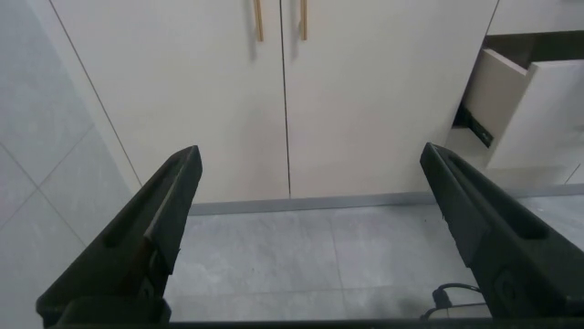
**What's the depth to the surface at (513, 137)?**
Roughly 59.5 centimetres.

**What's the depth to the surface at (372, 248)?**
Roughly 88.8 centimetres.

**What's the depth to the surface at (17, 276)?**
Roughly 46.7 centimetres.

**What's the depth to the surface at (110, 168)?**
Roughly 73.4 centimetres.

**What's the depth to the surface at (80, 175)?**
Roughly 62.4 centimetres.

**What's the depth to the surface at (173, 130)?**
Roughly 70.1 centimetres.

